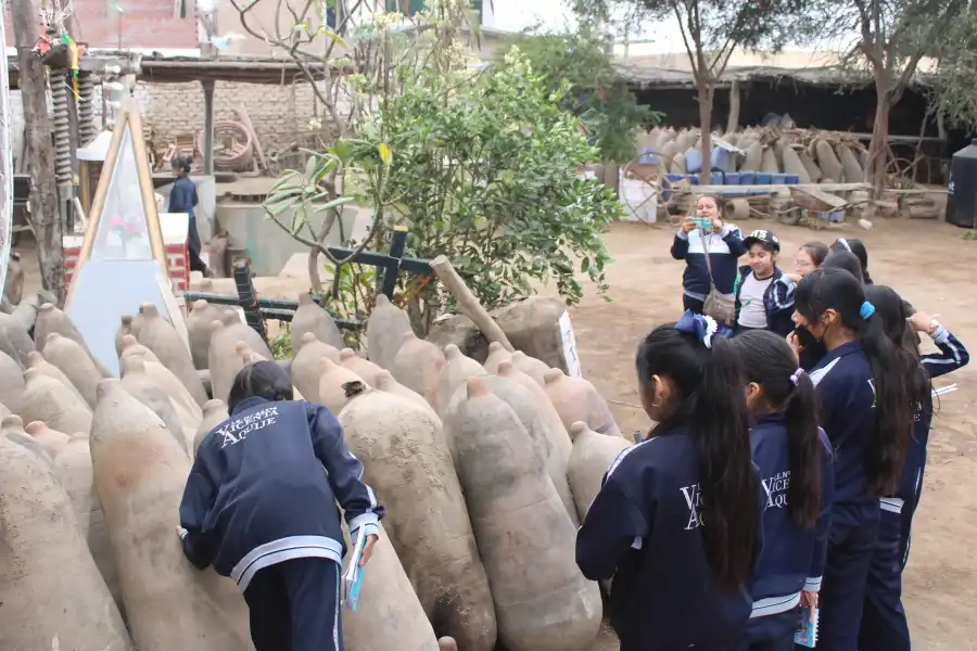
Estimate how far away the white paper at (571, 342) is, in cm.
555.9
